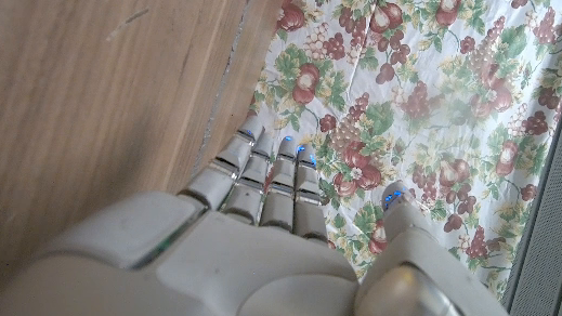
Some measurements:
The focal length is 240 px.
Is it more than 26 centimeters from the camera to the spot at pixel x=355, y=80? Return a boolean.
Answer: true
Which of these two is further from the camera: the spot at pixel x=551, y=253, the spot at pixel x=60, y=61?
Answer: the spot at pixel x=551, y=253
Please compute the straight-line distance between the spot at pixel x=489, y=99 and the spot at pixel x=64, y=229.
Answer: 84.0 centimeters
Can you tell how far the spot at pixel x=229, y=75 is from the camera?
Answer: 36.4 centimeters
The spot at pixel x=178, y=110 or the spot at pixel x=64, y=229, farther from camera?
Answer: the spot at pixel x=178, y=110
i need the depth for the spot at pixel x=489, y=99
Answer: 59.6 centimeters
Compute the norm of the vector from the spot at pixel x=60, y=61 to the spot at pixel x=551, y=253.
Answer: 167.5 centimeters
